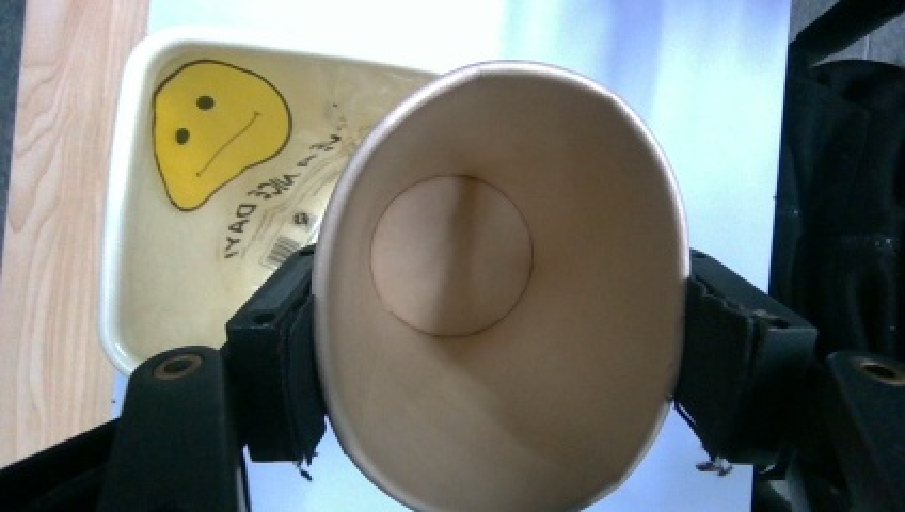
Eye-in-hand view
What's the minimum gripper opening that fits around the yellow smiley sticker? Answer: 0.065 m.
